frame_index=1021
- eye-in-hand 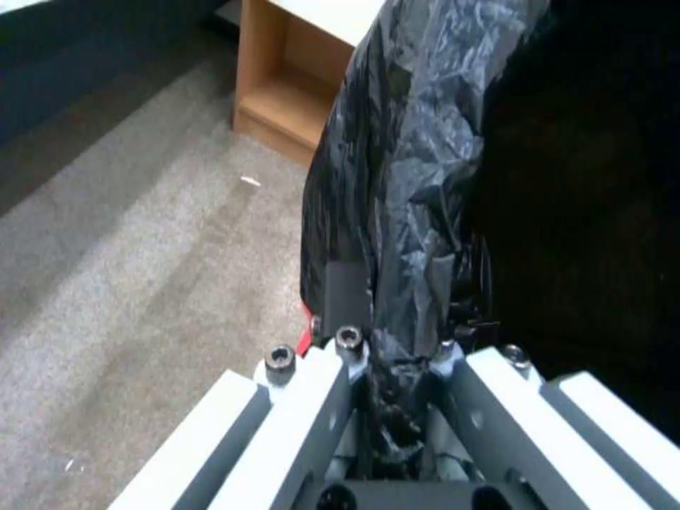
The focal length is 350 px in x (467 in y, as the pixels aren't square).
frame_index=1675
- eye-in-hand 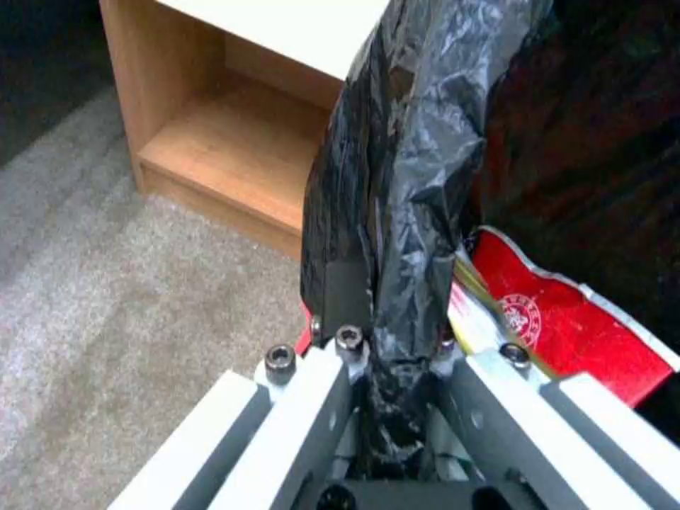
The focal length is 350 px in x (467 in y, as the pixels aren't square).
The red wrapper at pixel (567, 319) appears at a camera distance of 23.7 cm.
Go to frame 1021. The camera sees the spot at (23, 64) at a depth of 42.7 cm.
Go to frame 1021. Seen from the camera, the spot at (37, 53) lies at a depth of 43.8 cm.
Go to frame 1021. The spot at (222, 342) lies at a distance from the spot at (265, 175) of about 38.0 cm.
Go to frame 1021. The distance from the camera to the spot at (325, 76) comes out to 110.4 cm.
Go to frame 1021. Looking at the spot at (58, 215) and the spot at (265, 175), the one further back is the spot at (265, 175).
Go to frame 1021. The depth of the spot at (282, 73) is 104.9 cm.
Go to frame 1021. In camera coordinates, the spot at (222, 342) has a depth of 60.6 cm.
